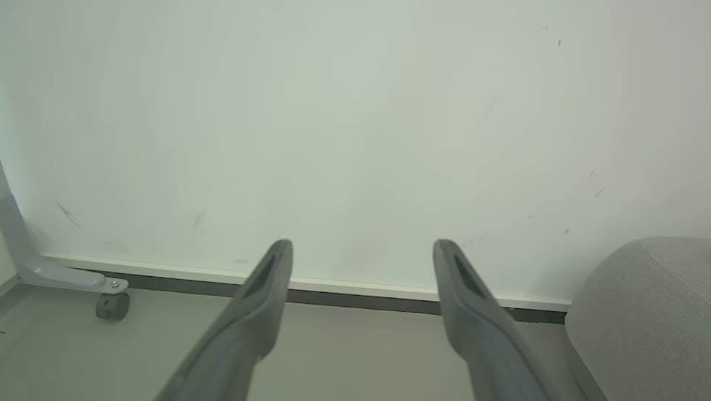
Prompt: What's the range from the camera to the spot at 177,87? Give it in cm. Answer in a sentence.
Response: The distance between the lens and the spot at 177,87 is 59.9 centimetres.

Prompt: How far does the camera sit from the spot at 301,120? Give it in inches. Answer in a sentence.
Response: Seen from the camera, the spot at 301,120 lies at a depth of 24.4 inches.

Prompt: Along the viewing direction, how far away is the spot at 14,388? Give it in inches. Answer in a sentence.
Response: Looking through the camera, the spot at 14,388 is about 20.4 inches away.

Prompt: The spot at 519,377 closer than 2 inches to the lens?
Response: Nope.

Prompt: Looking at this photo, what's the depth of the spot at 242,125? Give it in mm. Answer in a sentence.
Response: From the lens, the spot at 242,125 is about 624 millimetres away.

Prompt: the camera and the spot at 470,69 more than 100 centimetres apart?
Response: Nope.

